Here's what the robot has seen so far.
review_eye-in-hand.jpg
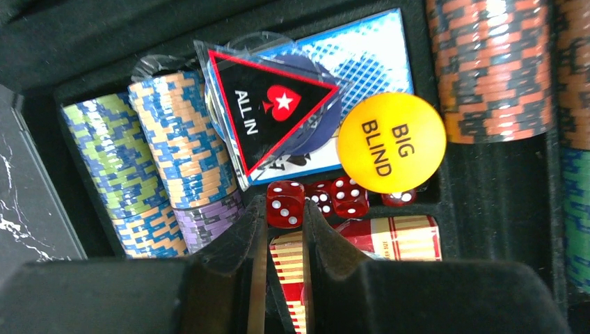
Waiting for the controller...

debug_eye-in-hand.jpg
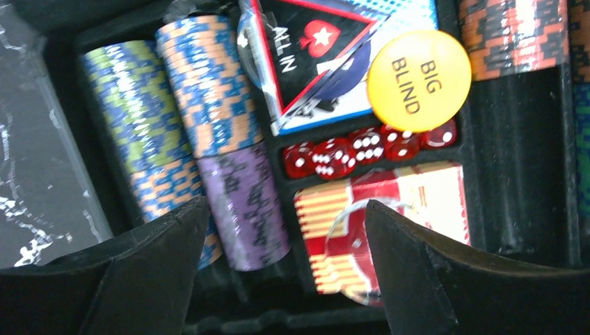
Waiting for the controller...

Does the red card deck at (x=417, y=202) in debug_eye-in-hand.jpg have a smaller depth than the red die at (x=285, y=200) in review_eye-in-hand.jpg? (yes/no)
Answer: no
